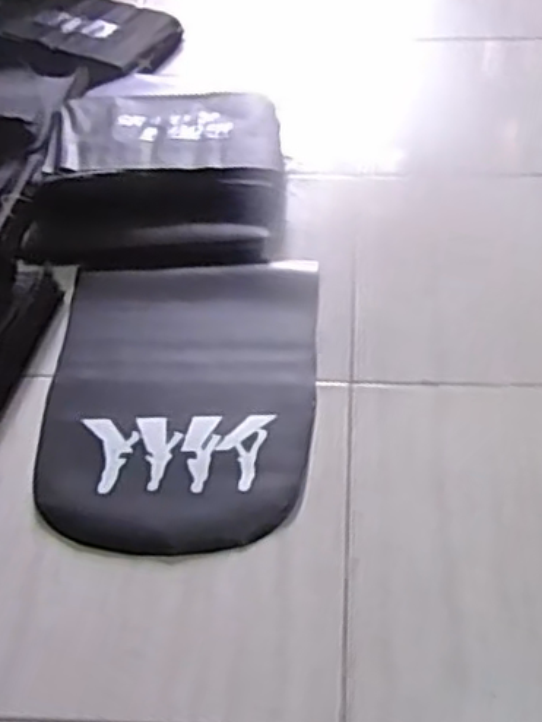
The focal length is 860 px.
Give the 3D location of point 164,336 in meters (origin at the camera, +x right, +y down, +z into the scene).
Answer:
(-0.127, -0.026, 1.057)

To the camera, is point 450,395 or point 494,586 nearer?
point 494,586

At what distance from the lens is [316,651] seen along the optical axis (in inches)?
29.71

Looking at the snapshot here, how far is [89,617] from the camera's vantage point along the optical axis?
2.601 feet

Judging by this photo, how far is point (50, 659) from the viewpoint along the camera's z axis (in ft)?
2.535

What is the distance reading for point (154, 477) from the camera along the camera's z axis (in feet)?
2.939

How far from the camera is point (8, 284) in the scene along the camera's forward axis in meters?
1.072

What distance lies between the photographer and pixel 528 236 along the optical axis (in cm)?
112.2

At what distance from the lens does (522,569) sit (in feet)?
2.653

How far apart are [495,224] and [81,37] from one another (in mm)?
778

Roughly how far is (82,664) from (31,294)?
48.0 centimetres

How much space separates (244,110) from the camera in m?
1.272

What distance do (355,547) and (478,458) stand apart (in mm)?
177

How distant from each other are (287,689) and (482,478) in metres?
0.302

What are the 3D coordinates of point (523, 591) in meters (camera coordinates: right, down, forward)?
(0.240, 0.219, 0.793)

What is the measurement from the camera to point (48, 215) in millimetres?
1143

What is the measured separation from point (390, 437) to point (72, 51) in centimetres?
89.2

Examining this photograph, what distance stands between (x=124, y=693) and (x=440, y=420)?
1.418 ft

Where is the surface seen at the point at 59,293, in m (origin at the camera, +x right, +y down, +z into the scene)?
(-0.257, -0.080, 1.083)
